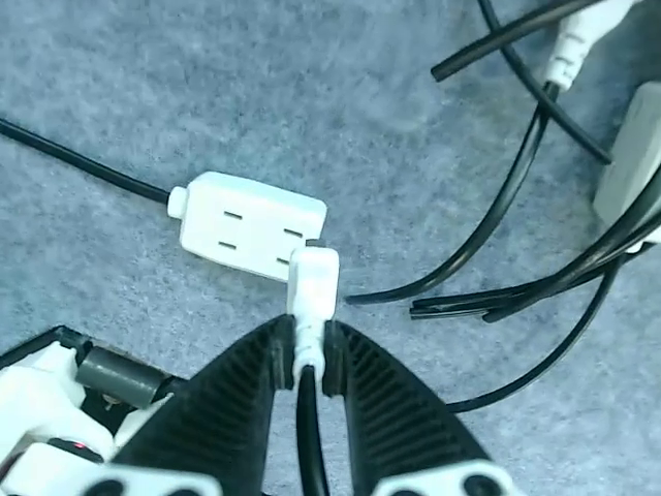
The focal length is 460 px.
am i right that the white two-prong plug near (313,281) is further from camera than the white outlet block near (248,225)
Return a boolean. false
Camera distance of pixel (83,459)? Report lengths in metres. 0.190m
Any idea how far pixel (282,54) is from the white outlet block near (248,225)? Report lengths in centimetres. 6.0cm
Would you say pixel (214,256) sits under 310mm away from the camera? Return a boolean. true
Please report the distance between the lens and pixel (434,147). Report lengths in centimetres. 17.1cm
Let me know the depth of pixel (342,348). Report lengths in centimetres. 11.7cm
